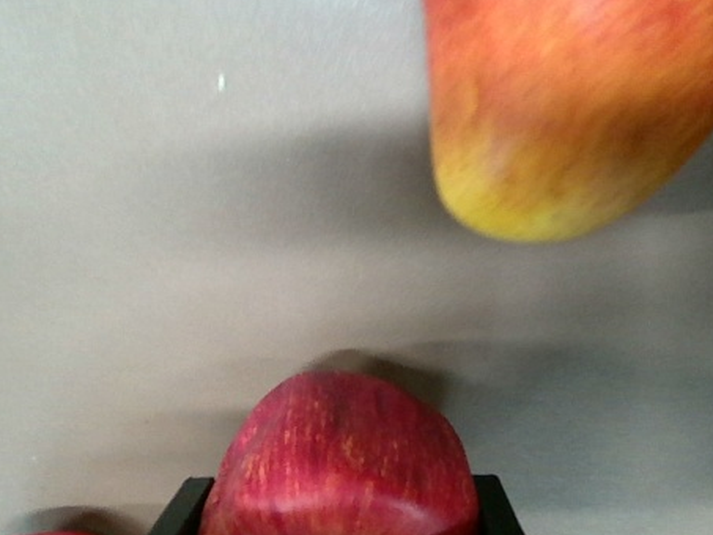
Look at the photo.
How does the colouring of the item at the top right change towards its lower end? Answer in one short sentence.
It blends from red and orange into yellow at the lower end.
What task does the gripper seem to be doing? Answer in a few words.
Picking up fruit
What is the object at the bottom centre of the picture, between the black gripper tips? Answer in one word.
Apple
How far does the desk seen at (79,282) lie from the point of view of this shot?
18.6 centimeters or so.
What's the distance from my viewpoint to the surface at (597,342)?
It's 16.3 centimeters away.
